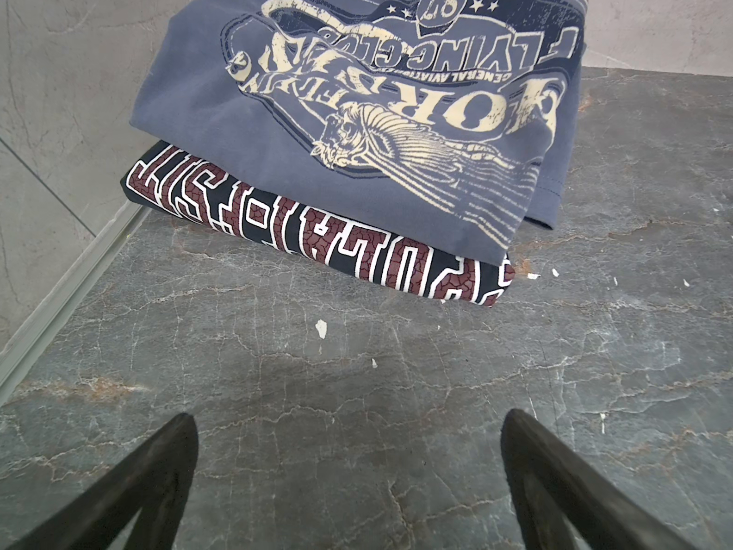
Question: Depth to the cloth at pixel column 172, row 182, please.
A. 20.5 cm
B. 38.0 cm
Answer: A.

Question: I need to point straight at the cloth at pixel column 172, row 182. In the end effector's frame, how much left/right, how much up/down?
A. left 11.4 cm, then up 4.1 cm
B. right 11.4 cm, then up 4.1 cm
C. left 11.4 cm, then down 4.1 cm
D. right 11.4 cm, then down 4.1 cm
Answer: A.

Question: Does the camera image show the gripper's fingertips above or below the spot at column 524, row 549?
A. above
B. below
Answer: A.

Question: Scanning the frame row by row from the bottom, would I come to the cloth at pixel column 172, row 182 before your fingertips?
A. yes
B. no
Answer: B.

